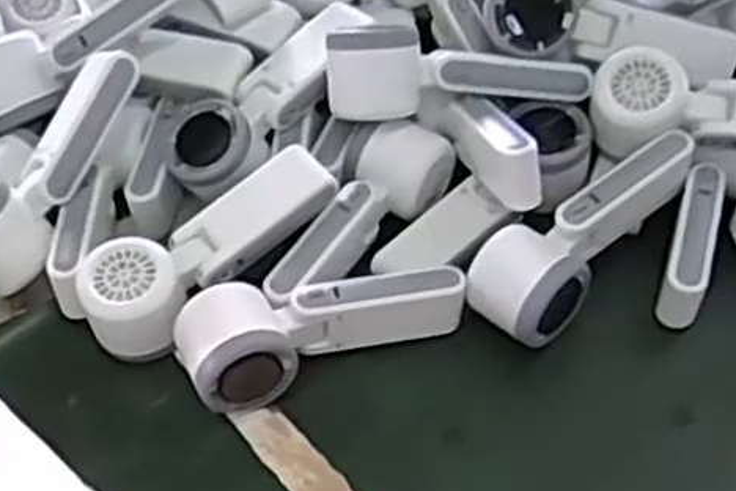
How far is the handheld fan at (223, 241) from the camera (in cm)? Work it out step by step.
Endpoints: (96, 341), (304, 149)
Physical size ≈ 17.1 cm
Size in pixels = √((304 − 96)² + (341 − 149)²) = 283 px
Focal length ≈ 1020 px
Distance = focal length × physical size ÷ size in pixels = 1020 × 17.1 ÷ 283 = 61.6 cm
